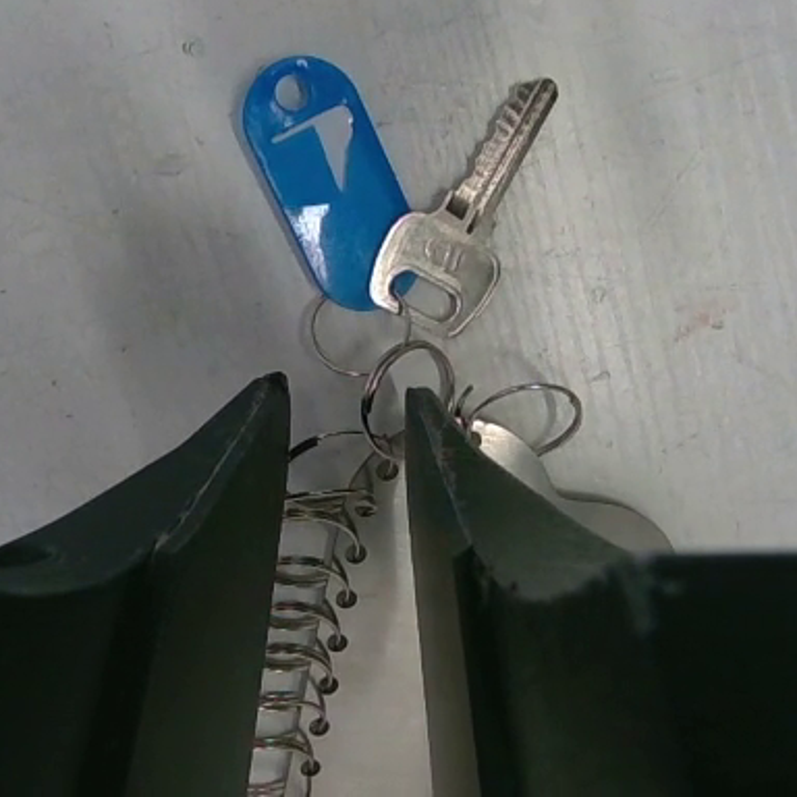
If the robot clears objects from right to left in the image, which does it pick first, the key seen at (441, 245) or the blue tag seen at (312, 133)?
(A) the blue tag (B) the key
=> B
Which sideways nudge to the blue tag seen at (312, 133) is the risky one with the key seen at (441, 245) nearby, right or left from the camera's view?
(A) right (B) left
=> A
